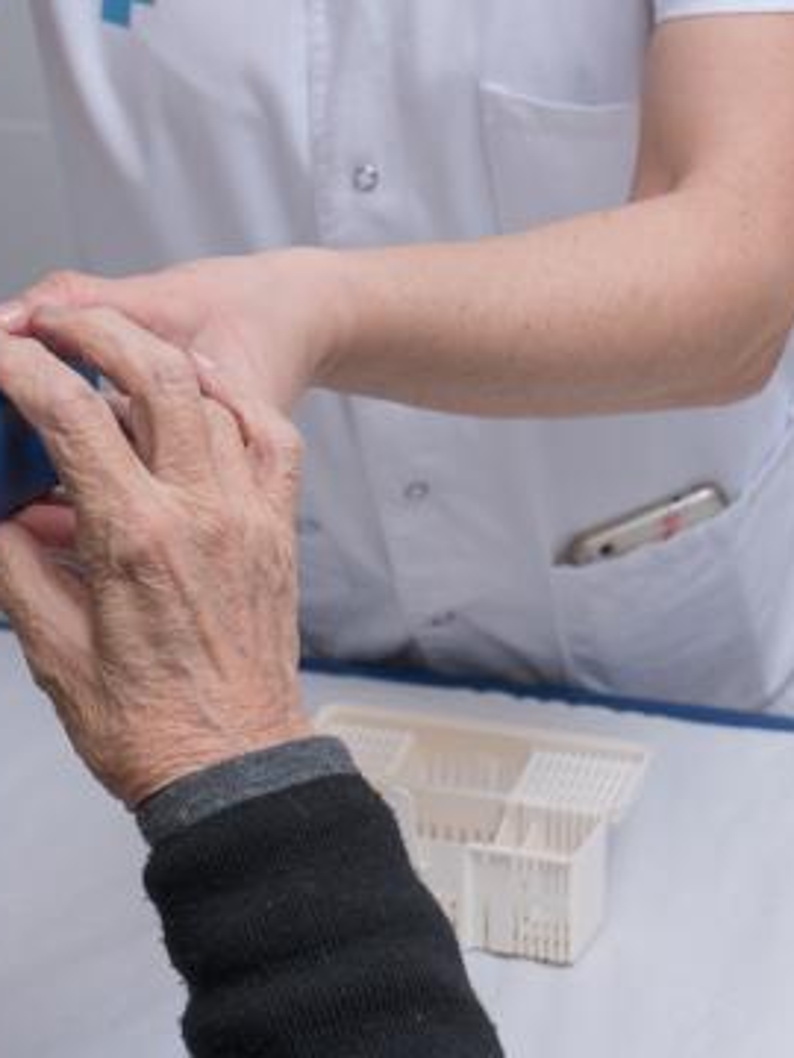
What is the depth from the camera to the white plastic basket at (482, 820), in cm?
143.5
